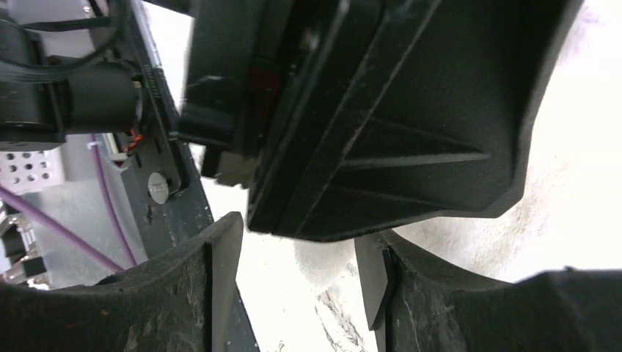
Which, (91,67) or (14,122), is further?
(91,67)

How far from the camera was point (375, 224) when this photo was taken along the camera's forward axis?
78mm

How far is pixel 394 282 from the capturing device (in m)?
0.084

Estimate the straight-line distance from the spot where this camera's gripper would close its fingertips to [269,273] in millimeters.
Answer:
110

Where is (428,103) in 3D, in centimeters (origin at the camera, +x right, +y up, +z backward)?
(2.2, 1.5, -6.1)

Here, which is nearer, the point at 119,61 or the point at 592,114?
the point at 592,114

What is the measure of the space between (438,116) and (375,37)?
0.032 m

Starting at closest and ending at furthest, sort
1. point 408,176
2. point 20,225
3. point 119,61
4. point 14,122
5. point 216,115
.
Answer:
1. point 216,115
2. point 408,176
3. point 14,122
4. point 119,61
5. point 20,225

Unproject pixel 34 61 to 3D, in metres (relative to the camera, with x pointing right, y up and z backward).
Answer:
(-0.192, 0.080, -0.216)

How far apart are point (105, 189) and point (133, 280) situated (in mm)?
359

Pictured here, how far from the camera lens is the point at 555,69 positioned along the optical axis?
127 millimetres

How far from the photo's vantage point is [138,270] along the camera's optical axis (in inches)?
3.19

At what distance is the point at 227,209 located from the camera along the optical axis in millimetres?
258

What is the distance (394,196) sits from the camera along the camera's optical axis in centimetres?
8.0

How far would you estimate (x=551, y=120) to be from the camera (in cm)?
13.1

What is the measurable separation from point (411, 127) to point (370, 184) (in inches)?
0.65

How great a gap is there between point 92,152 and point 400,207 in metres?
0.400

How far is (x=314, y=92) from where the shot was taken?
4.4cm

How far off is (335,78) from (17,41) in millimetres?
266

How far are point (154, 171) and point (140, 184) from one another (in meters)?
0.034

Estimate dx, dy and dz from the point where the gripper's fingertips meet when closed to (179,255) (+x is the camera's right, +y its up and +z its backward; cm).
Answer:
(-3.2, -0.4, 5.7)

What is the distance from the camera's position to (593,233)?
0.424ft

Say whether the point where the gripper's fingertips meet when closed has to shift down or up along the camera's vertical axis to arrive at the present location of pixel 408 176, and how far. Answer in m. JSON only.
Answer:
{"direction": "up", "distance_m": 0.019}

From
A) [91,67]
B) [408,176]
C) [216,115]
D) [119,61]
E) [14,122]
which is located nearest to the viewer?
[216,115]

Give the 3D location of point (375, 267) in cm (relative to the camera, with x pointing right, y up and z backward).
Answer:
(2.1, -3.0, -10.6)

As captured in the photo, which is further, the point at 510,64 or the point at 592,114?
the point at 592,114

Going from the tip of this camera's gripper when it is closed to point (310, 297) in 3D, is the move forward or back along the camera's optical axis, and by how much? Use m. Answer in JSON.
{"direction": "forward", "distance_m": 0.073}
